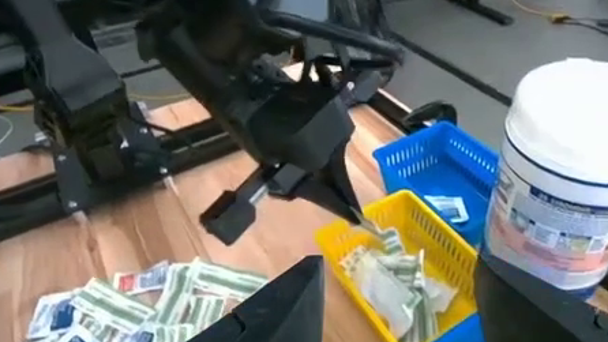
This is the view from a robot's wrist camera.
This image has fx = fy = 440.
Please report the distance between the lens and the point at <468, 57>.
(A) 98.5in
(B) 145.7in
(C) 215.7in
A
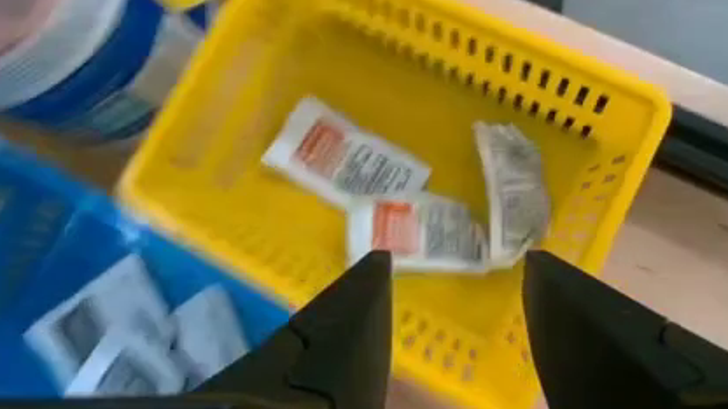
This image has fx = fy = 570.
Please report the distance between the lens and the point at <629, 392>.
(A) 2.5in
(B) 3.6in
A
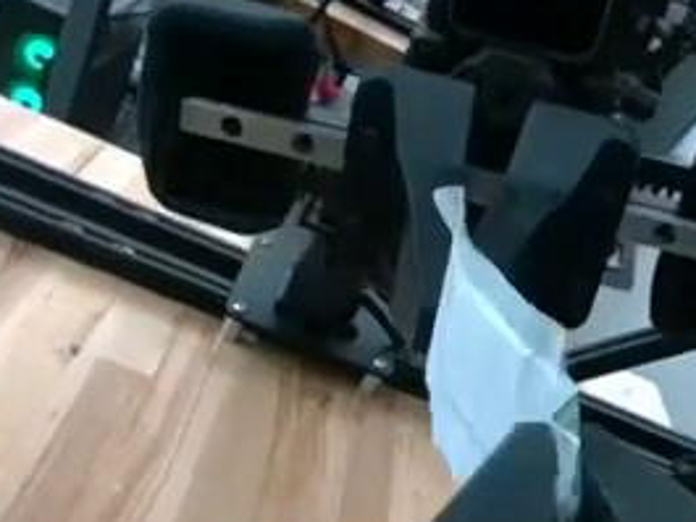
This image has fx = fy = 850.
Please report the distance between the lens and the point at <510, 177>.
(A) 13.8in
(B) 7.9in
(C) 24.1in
B
